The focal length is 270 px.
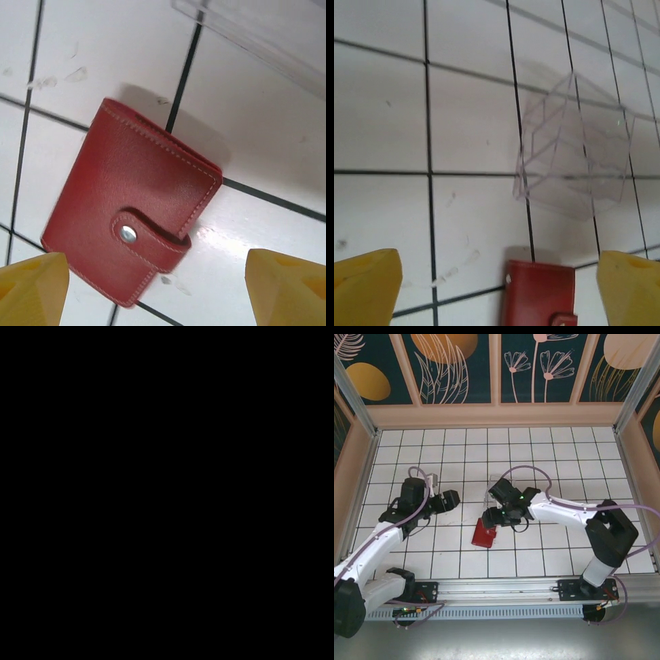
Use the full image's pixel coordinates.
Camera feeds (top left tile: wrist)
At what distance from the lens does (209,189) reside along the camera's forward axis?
5.09 inches

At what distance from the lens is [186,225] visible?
0.447ft

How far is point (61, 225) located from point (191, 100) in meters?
0.11

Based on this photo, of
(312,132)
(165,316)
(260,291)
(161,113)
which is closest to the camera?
(260,291)

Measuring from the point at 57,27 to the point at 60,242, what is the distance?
0.13 metres

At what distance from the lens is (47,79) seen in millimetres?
168

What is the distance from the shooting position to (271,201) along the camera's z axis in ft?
0.45

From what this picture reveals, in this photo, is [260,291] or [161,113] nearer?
[260,291]

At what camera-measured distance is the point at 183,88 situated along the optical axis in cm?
14.2

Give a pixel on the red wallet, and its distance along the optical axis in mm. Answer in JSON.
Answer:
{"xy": [130, 224], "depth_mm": 139}

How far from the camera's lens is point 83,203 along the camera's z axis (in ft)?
0.50

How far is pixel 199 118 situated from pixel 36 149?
0.11 m

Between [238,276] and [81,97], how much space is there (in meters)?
0.14

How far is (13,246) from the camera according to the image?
0.21 metres

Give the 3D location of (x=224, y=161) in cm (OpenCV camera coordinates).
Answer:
(3.2, -0.1, 14.2)

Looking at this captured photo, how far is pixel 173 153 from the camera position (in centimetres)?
13.0

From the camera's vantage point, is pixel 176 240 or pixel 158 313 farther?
pixel 158 313

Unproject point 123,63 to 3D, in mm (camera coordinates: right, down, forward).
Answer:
(-22, -56, 150)
